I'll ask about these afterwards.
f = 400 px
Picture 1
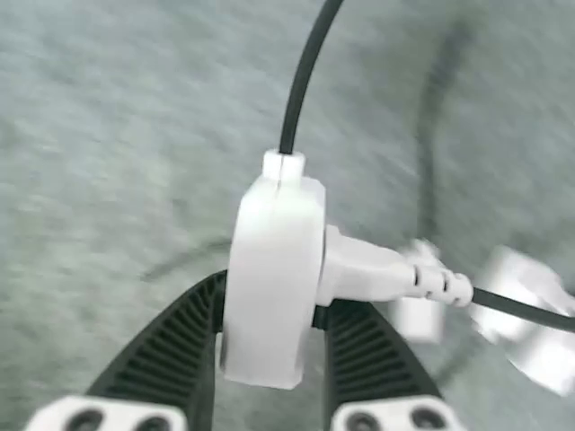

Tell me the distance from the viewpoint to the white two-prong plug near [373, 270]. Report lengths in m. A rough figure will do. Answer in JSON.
{"answer_m": 0.11}
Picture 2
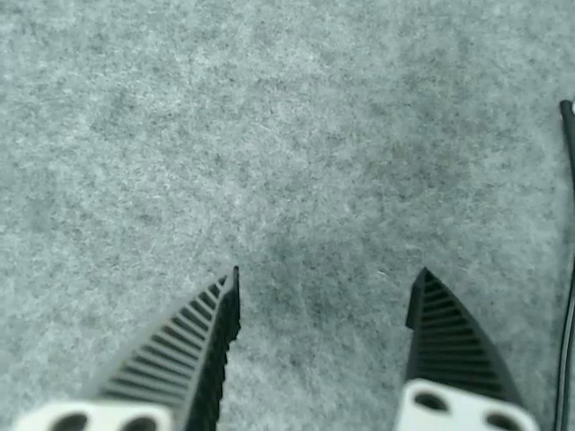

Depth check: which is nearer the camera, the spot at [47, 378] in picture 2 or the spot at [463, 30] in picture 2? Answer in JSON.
{"answer": "spot at [47, 378] in picture 2"}
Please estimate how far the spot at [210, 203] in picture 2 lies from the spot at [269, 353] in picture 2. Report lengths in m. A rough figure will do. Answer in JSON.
{"answer_m": 0.06}
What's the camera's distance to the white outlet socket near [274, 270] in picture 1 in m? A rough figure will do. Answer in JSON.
{"answer_m": 0.10}
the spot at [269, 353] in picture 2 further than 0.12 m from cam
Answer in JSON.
{"answer": true}
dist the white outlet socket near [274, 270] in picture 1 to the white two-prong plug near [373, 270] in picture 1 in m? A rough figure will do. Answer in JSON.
{"answer_m": 0.03}
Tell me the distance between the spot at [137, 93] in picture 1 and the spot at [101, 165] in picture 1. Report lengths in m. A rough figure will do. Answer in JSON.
{"answer_m": 0.05}
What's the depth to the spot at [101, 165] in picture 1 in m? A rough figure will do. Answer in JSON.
{"answer_m": 0.25}
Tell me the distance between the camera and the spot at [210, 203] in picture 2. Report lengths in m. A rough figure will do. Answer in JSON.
{"answer_m": 0.15}
